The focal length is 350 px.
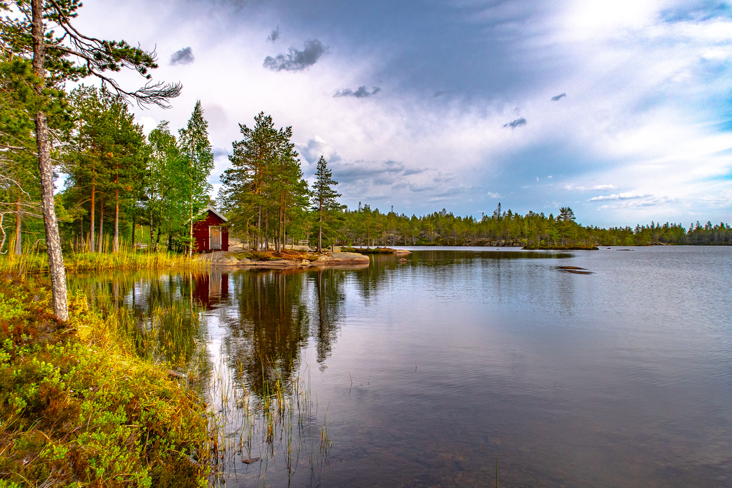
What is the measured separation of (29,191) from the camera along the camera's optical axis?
2716 centimetres

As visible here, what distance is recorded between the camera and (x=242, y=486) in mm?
4711

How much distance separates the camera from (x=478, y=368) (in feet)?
31.5

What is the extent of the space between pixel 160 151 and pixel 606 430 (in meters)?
49.1

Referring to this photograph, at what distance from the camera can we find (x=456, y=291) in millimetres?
24328

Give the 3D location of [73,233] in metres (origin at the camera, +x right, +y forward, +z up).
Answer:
(-40.01, 47.47, 1.50)

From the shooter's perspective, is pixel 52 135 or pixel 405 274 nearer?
pixel 52 135

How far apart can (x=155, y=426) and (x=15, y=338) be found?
3.04 meters

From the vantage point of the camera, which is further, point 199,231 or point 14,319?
point 199,231

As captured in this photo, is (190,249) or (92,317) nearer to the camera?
(92,317)

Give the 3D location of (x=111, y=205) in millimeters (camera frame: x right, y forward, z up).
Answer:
(-26076, 35562, 3975)

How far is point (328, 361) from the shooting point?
386 inches

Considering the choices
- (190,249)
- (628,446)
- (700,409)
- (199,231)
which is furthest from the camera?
(199,231)

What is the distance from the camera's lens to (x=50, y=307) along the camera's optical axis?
8.84 metres

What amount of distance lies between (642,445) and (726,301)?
20.5m

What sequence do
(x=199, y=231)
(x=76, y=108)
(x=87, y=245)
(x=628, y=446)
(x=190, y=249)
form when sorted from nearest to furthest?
(x=628, y=446) < (x=76, y=108) < (x=87, y=245) < (x=190, y=249) < (x=199, y=231)

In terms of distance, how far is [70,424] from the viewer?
423cm

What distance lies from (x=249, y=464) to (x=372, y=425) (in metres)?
2.25

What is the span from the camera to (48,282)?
12578 millimetres

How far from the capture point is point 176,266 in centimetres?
3528

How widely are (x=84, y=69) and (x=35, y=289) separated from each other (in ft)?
22.5

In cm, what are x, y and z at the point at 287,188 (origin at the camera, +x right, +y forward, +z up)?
(-1013, 4462, 712)

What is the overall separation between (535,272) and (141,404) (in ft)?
125
